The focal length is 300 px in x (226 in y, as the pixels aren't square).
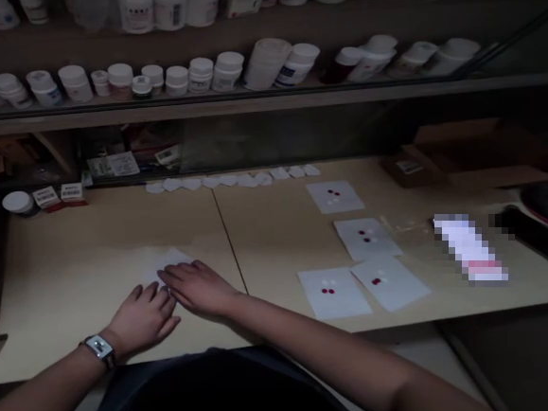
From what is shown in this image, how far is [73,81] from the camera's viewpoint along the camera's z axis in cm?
30.9

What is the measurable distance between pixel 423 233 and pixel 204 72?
2.090ft

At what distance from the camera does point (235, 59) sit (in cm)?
37.8

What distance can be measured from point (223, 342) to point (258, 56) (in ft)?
3.27

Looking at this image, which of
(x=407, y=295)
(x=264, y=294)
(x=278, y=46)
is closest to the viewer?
(x=278, y=46)

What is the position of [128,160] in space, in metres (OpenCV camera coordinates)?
(-0.311, -0.123, 0.609)

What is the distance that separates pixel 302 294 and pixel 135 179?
0.44 metres

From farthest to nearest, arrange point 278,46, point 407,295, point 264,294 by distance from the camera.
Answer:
point 407,295
point 264,294
point 278,46

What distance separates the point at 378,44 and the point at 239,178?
41.0cm

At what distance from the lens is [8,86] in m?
0.27

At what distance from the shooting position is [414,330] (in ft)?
5.39

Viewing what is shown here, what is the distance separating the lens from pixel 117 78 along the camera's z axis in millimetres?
325

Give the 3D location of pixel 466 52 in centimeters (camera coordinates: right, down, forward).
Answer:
(27.8, -30.7, 52.7)

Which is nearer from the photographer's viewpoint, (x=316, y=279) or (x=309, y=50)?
(x=309, y=50)

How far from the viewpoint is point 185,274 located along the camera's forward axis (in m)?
0.54

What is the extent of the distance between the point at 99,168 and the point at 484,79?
2.276 ft

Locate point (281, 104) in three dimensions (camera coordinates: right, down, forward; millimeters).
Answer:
(16, -198, 454)

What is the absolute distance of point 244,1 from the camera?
1.040 feet

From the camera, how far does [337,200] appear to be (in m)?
0.78

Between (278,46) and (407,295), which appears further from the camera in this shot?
(407,295)

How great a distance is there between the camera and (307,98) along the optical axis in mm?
465

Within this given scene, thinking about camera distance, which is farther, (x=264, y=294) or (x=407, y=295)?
(x=407, y=295)

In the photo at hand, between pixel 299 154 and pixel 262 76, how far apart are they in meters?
0.38
